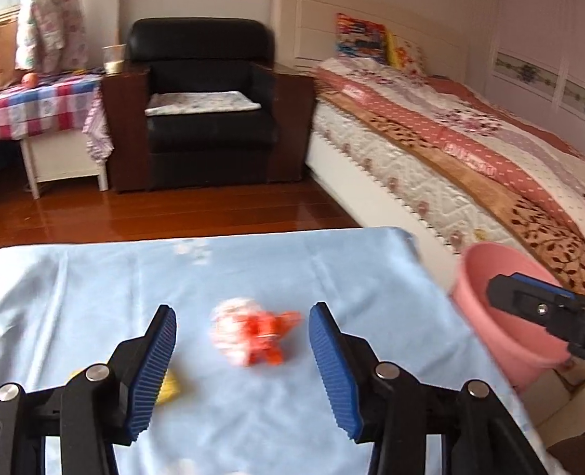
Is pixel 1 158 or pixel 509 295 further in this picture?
pixel 1 158

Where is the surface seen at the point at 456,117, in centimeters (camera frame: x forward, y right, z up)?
(97.6, 59.9, 41.3)

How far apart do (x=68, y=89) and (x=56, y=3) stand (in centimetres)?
58.7

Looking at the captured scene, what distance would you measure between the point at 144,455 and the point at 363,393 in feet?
0.64

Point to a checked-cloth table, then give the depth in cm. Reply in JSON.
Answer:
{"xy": [3, 112], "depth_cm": 83.4}

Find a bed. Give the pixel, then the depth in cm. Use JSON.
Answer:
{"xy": [481, 159], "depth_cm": 75.0}

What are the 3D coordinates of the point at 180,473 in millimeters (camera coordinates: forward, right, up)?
(172, -72, -170)

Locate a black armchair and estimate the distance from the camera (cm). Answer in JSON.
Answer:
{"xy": [205, 102], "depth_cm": 130.3}

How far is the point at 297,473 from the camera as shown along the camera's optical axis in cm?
18.9

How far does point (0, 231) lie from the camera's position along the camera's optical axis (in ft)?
3.09

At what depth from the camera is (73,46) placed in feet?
3.81

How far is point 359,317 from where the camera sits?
12.85 inches

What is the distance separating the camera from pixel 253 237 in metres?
0.39

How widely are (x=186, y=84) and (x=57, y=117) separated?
0.70m

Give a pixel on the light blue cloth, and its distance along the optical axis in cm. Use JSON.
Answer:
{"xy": [247, 424], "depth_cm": 21.7}

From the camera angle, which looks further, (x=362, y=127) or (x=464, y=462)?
(x=362, y=127)

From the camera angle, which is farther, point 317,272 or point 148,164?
point 148,164

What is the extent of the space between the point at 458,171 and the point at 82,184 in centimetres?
157.7

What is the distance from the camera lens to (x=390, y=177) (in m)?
1.04

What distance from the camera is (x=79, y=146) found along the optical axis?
1119 mm

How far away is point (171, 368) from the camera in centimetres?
24.2
